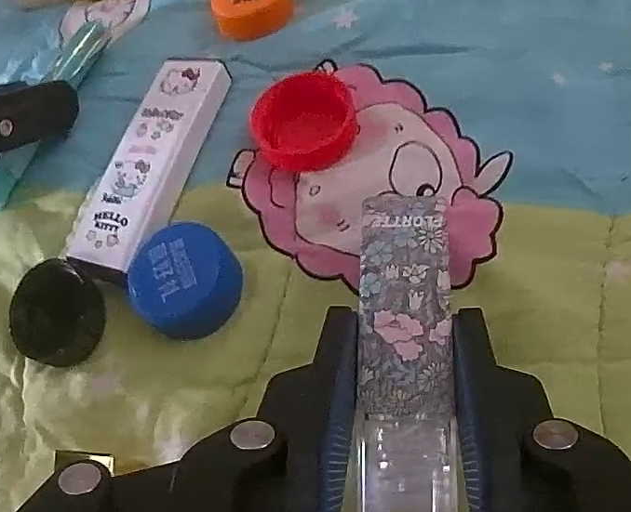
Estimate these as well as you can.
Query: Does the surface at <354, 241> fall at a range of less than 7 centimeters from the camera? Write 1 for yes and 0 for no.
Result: 0
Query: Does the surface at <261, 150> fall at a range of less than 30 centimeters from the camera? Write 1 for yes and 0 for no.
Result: 1
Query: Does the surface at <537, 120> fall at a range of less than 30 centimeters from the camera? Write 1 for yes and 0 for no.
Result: 1
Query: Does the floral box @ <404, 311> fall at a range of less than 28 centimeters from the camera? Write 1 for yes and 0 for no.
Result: 1
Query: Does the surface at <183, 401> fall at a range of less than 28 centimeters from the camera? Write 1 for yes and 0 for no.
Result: 1
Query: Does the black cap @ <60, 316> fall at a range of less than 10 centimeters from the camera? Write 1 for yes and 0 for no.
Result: 0
